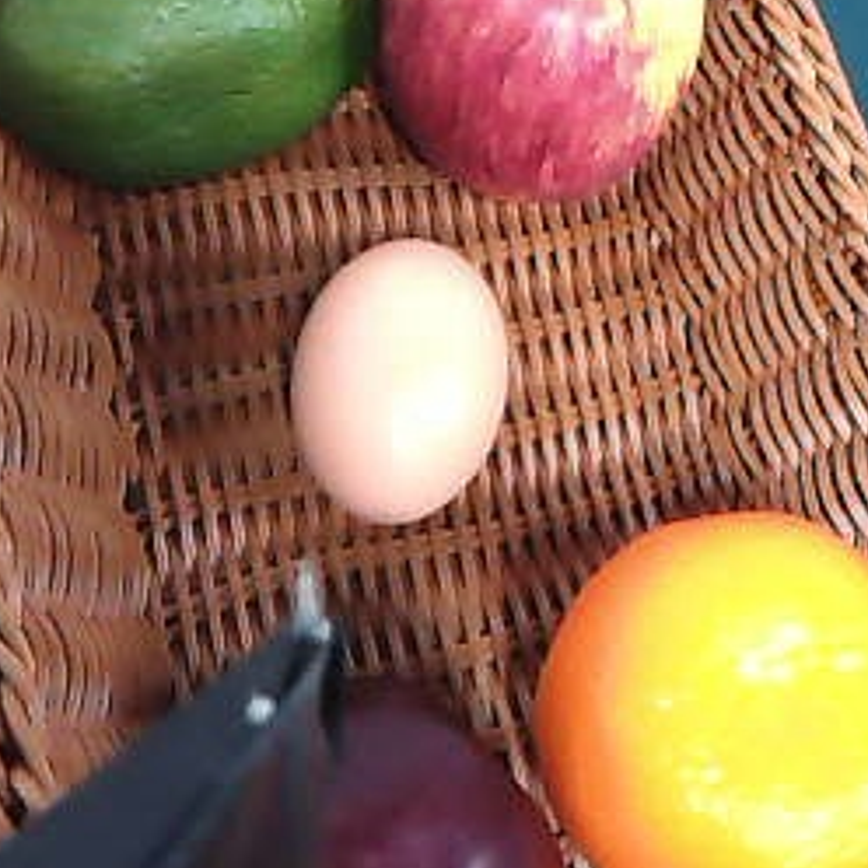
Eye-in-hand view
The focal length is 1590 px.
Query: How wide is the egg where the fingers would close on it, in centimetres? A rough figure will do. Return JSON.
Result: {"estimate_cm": 4}
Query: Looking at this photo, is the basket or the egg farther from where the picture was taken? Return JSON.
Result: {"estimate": "basket"}
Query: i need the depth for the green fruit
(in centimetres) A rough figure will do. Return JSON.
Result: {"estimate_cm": 32}
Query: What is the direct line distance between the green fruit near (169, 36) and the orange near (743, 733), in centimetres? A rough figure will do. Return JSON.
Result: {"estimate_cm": 17}
